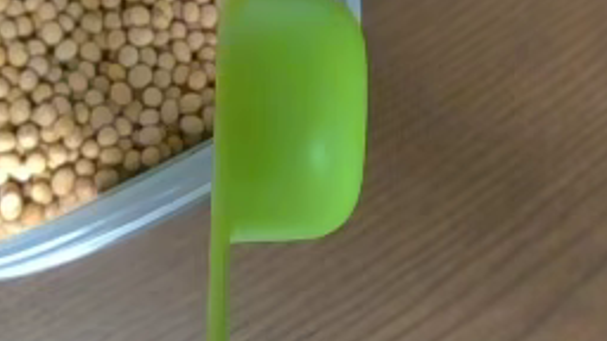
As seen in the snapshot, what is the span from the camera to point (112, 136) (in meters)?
0.227

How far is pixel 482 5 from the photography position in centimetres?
31.9

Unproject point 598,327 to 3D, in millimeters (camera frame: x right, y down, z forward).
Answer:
(113, 62, 315)

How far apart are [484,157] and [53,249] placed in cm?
17.8

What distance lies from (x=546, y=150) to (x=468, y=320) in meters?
0.075

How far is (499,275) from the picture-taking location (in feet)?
1.011

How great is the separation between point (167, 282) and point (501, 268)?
129mm

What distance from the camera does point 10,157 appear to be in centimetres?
21.7

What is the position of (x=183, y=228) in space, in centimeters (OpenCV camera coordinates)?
(-4.5, 2.2, 28.4)

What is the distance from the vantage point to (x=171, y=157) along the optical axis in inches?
9.21

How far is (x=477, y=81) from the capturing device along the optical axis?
12.41 inches

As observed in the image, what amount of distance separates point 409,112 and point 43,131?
0.479 feet

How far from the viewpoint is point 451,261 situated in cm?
30.5

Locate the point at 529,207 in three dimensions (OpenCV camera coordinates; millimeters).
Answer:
(87, 15, 314)

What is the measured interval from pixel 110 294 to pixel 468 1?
0.181 metres

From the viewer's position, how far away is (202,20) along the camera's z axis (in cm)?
24.7

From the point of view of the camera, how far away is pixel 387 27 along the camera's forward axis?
1.016 ft
